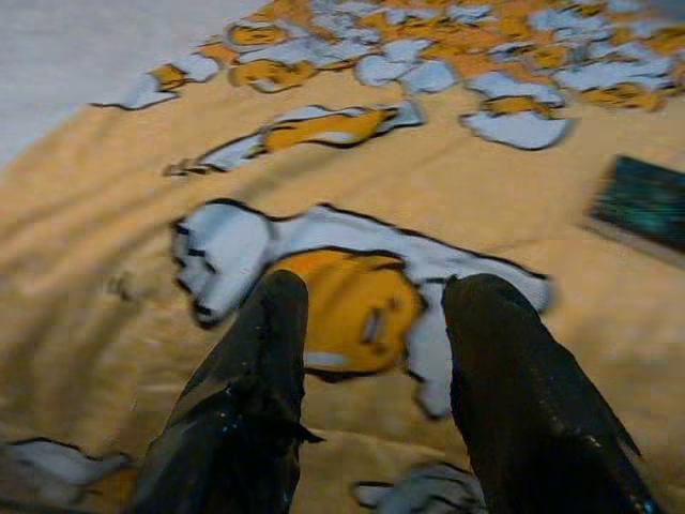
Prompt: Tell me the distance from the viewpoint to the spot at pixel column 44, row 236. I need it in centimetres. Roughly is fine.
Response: The camera is 38 centimetres from the spot at pixel column 44, row 236.

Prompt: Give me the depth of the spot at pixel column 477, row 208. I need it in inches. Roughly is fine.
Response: 16 inches from the camera.

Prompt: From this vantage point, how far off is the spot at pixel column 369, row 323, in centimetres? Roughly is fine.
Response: Around 35 centimetres.

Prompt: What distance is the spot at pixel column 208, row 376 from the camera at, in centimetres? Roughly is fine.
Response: Maybe 7 centimetres.

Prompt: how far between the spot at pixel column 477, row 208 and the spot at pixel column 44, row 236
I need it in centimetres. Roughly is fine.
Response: It's about 39 centimetres.

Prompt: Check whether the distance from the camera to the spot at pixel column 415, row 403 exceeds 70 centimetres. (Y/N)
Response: N

